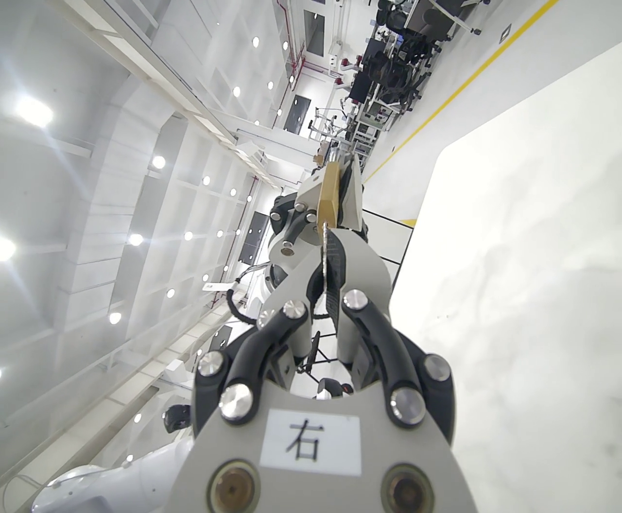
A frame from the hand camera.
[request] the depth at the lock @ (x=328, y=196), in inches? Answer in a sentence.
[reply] The distance between the lens and the lock @ (x=328, y=196) is 5.5 in.
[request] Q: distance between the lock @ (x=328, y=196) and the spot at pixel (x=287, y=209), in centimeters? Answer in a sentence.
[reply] Measured in 3D, the distance from the lock @ (x=328, y=196) to the spot at pixel (x=287, y=209) is 6.4 cm.
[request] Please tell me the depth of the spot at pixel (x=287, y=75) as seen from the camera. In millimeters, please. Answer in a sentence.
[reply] From where the picture was taken, the spot at pixel (x=287, y=75) is about 6487 mm away.
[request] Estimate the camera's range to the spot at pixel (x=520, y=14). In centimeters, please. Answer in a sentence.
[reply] The spot at pixel (x=520, y=14) has a depth from the camera of 157.1 cm.
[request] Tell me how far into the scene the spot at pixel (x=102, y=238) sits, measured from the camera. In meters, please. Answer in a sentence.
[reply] Relative to the camera, the spot at pixel (x=102, y=238) sits at a depth of 3.363 m.
